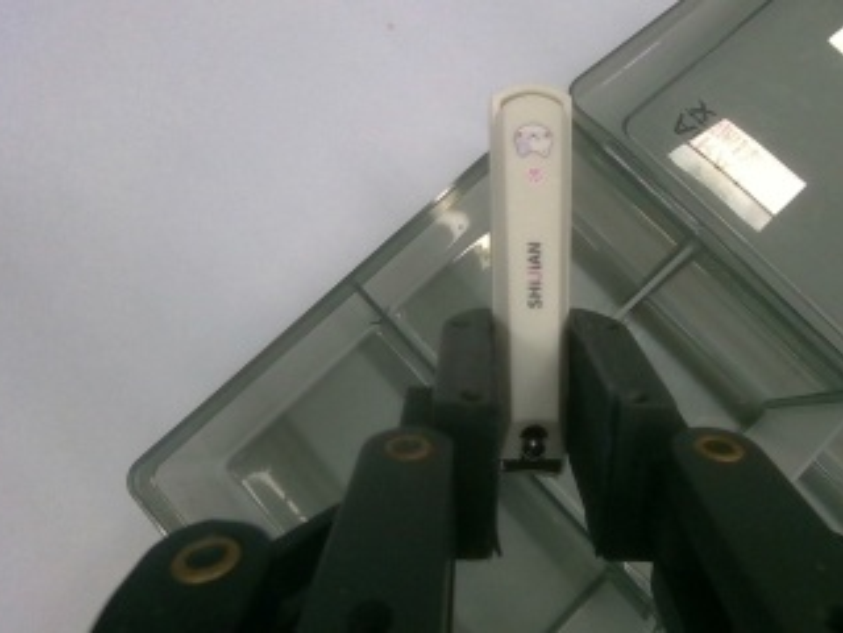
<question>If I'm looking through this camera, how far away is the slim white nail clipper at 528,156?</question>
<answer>8.4 cm.</answer>
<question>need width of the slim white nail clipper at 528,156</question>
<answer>1.1 cm.</answer>
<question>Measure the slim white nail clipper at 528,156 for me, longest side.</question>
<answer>5.8 cm.</answer>
